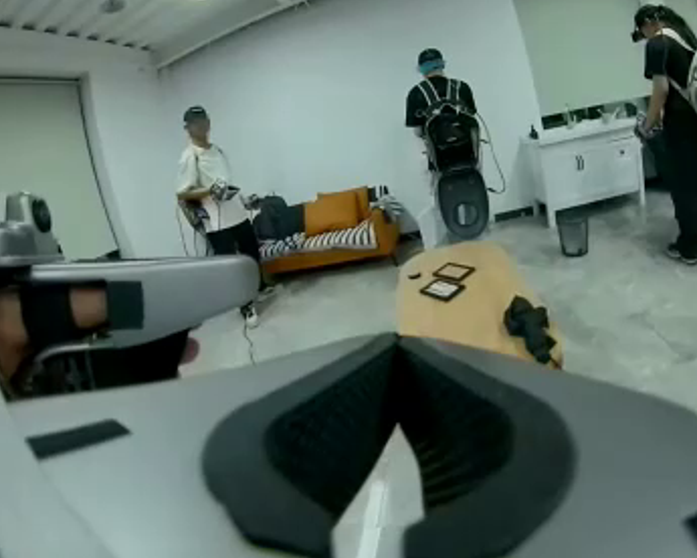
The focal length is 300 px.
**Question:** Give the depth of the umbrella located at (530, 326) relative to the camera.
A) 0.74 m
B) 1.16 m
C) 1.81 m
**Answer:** A

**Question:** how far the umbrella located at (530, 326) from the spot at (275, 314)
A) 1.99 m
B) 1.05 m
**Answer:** A

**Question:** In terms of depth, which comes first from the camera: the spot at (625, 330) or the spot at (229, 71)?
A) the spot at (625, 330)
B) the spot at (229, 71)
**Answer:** A

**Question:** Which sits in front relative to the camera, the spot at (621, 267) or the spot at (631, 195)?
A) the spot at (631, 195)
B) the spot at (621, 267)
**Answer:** B

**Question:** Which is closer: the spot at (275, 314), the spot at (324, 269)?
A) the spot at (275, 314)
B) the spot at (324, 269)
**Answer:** A

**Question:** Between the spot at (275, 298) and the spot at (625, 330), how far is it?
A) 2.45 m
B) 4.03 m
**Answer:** A

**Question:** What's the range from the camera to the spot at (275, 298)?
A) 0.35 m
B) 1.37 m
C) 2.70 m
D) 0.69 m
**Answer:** C

